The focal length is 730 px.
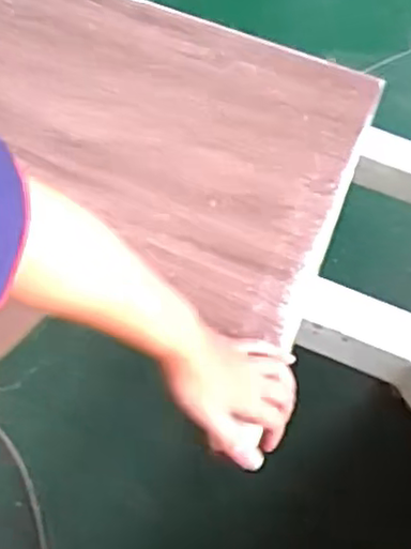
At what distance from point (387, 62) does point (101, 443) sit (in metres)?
1.76

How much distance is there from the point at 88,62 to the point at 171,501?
97.2 centimetres

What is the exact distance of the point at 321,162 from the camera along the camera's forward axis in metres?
0.94

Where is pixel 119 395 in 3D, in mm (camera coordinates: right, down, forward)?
(-192, 267, 1653)

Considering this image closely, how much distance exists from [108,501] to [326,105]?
995mm

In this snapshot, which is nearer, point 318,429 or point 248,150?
point 248,150

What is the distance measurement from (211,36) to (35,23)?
0.26 metres

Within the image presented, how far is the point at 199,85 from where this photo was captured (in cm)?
100.8

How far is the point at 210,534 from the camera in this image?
1.56 meters

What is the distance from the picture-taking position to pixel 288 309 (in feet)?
2.61

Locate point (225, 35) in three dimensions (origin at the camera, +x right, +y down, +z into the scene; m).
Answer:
(0.030, -0.355, 1.064)

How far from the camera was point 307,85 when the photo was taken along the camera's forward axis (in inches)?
40.30

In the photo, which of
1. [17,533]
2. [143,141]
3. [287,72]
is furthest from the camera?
[17,533]

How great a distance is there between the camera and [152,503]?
1584 mm

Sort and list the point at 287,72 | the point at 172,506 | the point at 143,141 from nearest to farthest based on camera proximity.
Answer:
the point at 143,141, the point at 287,72, the point at 172,506

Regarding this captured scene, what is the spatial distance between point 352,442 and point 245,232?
3.027ft

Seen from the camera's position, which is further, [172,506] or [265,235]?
[172,506]

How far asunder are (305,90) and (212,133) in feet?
0.56

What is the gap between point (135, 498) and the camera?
5.213 ft

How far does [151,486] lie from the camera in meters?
1.60

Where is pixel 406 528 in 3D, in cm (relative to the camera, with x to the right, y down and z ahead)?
(38.7, 48.8, 148.7)

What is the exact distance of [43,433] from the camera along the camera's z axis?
1627mm

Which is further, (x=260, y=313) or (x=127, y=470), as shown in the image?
(x=127, y=470)
